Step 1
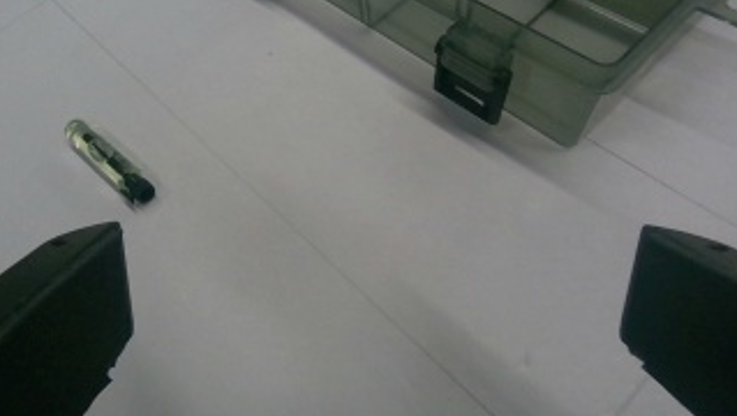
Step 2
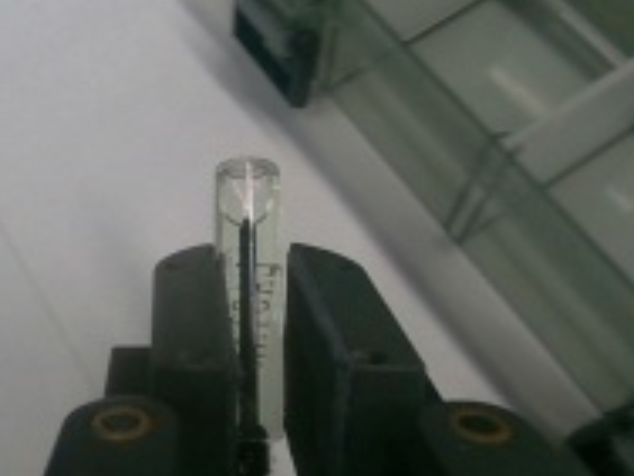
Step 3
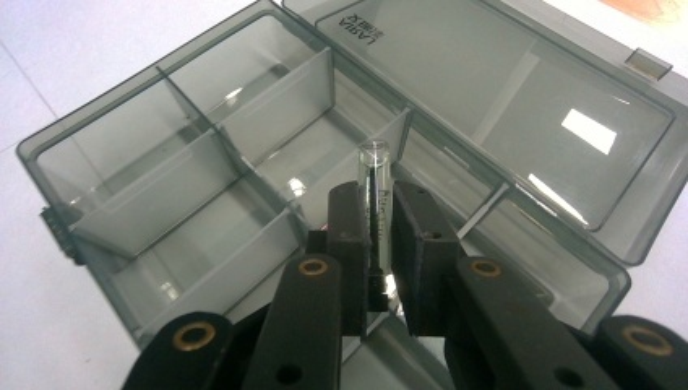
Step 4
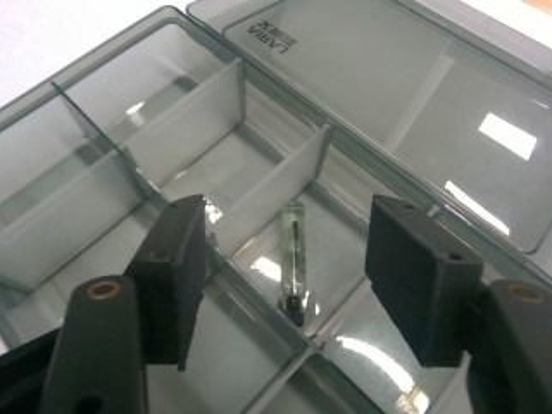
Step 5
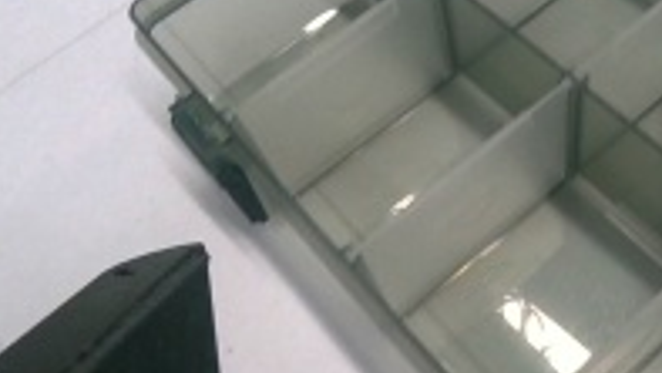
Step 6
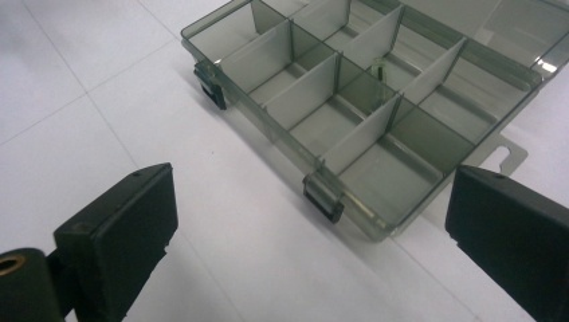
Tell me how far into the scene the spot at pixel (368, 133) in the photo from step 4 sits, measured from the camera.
19.0 cm
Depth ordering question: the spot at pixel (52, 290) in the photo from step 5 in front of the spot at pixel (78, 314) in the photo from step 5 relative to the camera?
no
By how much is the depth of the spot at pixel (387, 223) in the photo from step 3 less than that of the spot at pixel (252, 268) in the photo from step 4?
6.5 cm
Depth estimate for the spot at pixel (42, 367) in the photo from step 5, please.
6.9 cm
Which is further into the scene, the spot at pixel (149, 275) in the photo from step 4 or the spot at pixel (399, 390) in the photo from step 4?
the spot at pixel (399, 390) in the photo from step 4
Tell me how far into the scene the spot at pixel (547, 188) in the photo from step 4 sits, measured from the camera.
18.2 cm
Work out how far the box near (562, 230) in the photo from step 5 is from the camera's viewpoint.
18.0 cm
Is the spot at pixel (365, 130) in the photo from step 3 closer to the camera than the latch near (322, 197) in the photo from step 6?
no
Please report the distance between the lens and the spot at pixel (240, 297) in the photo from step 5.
19.9 cm
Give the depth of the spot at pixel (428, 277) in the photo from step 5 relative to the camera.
17.4 cm
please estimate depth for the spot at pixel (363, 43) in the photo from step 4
21.7 cm
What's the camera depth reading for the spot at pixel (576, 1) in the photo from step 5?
21.6 cm
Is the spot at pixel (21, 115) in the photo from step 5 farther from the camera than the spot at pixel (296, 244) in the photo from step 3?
yes
